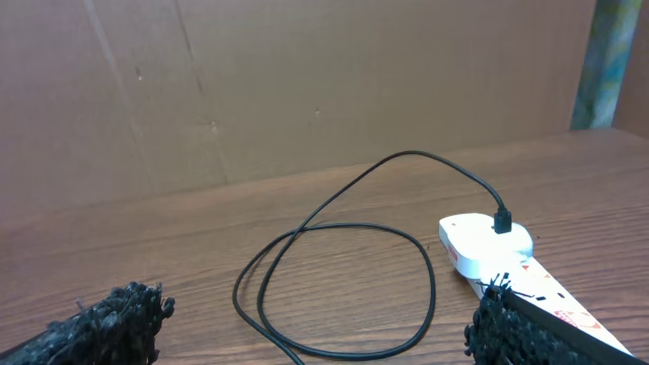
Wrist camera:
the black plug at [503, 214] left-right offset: 165 millimeters to the right
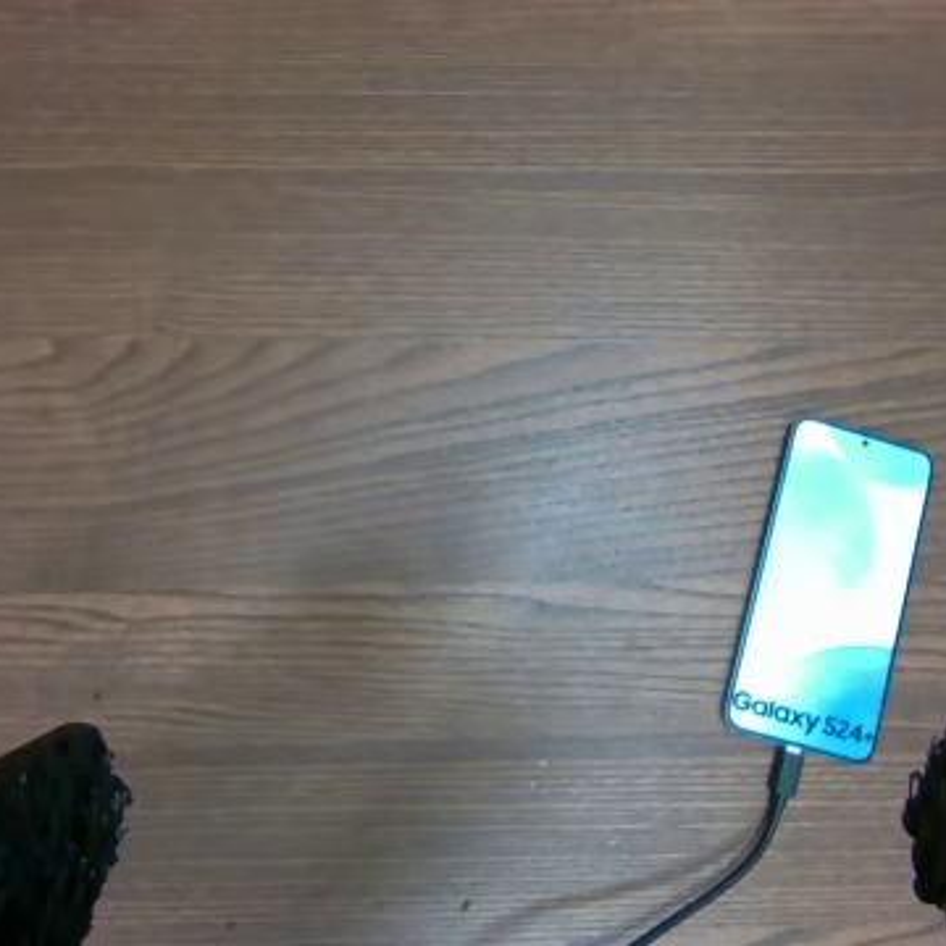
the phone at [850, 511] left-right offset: 157 millimeters to the right
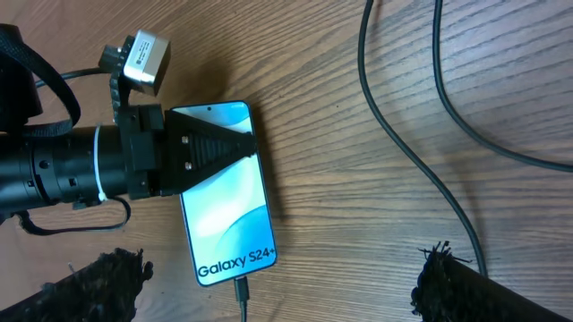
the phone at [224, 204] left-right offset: 53 millimeters to the left
